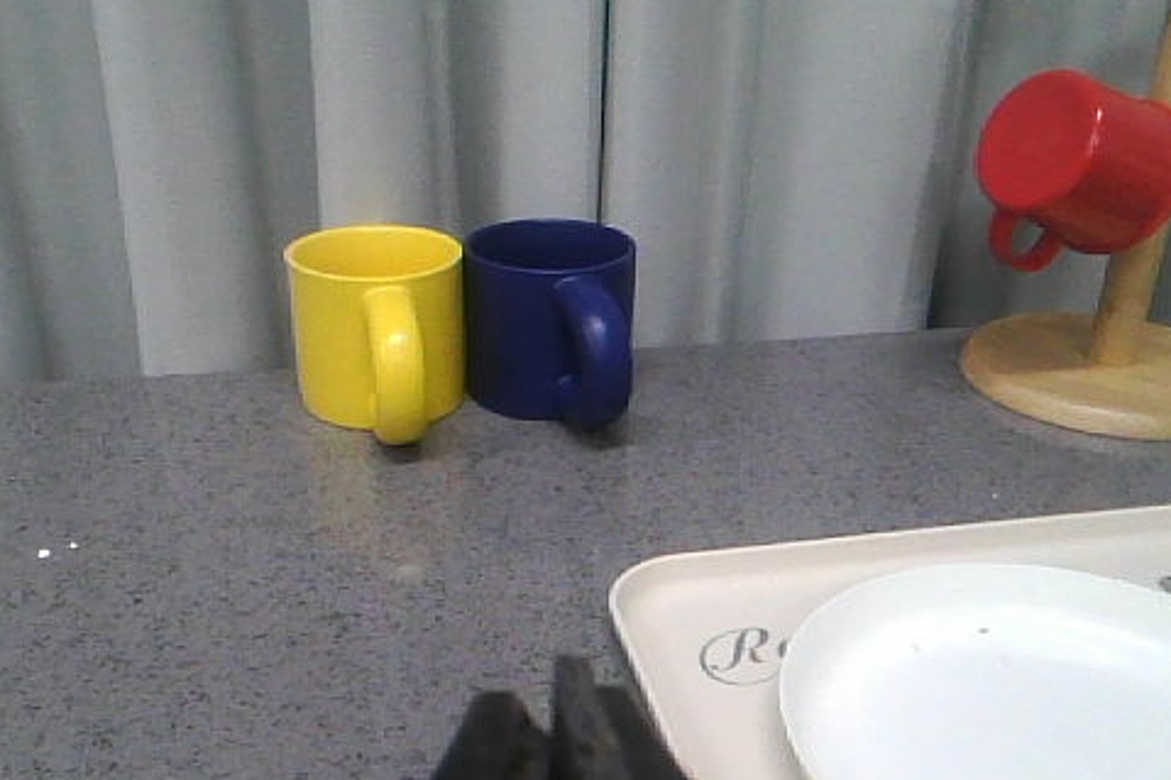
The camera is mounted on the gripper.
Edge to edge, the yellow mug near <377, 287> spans 8.3 centimetres.
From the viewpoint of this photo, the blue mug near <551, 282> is 57.2 centimetres away.
